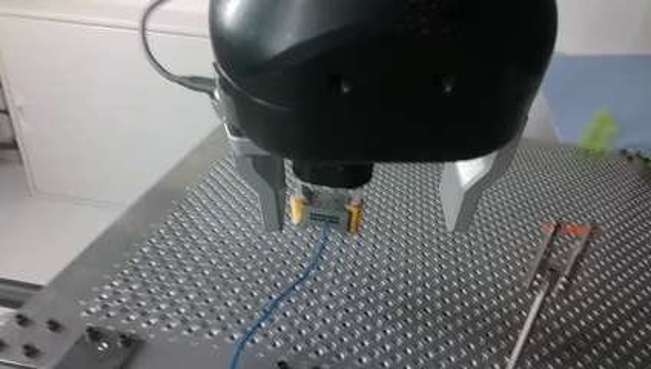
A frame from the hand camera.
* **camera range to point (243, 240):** 56.2 cm
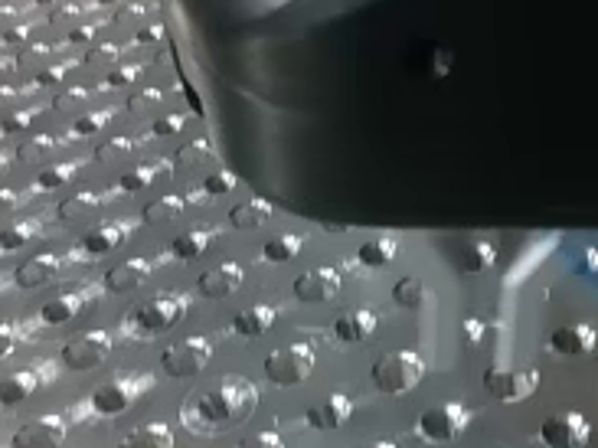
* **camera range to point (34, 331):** 20.0 cm
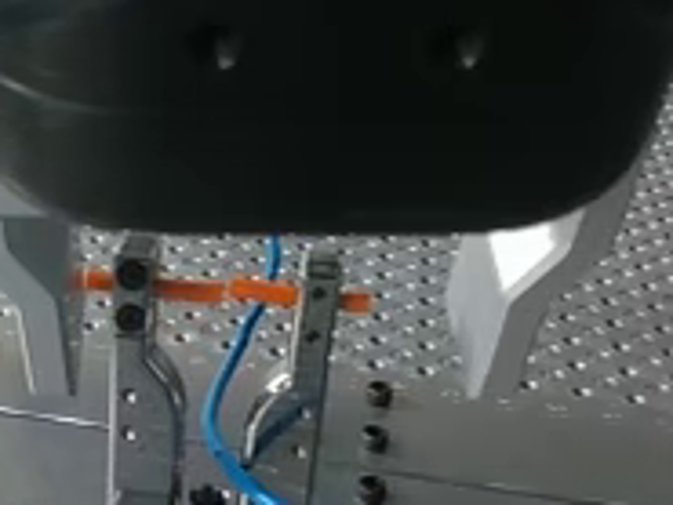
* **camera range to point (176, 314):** 47.1 cm
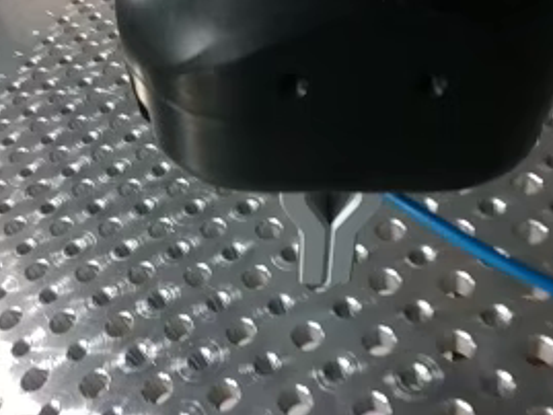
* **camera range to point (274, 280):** 19.3 cm
